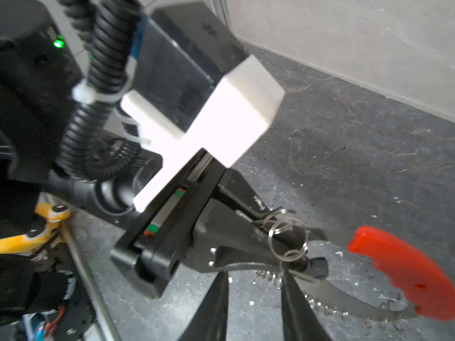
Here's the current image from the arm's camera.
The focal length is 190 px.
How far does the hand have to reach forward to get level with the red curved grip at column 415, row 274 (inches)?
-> 0.5 in
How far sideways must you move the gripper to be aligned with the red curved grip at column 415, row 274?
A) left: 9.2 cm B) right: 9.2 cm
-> B
